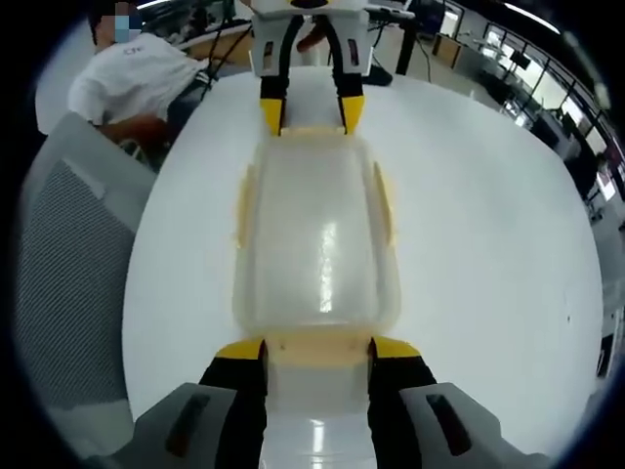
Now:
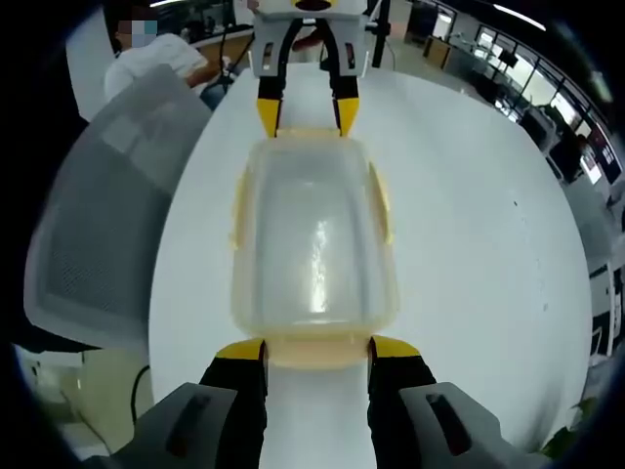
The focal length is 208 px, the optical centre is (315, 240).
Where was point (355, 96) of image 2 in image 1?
moved
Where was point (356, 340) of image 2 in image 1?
moved
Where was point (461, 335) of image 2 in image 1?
out of view
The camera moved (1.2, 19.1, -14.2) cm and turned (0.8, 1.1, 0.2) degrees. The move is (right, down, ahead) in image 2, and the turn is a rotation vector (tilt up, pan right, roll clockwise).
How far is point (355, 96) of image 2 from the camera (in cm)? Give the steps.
Same point in image 1: it moved, so can't triangulate
Depth: about 15.4 cm
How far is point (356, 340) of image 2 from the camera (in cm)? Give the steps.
Same point in image 1: it moved, so can't triangulate
Depth: about 11.0 cm
